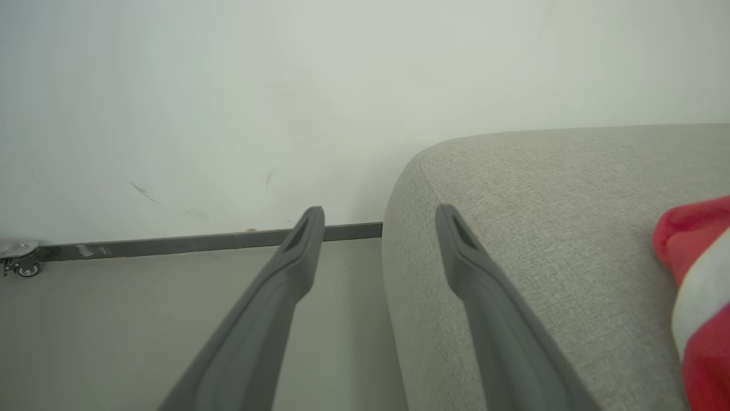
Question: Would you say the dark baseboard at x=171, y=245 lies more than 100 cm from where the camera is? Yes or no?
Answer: No

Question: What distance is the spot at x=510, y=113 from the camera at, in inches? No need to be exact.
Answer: Approx. 23 in

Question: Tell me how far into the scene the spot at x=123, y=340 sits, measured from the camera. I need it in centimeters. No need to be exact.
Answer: Approx. 53 cm

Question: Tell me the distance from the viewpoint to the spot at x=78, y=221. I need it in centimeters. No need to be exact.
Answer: Approx. 65 cm

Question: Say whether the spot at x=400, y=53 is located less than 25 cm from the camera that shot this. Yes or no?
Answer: No

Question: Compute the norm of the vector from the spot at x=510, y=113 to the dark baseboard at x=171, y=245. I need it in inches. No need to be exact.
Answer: Approx. 33 in

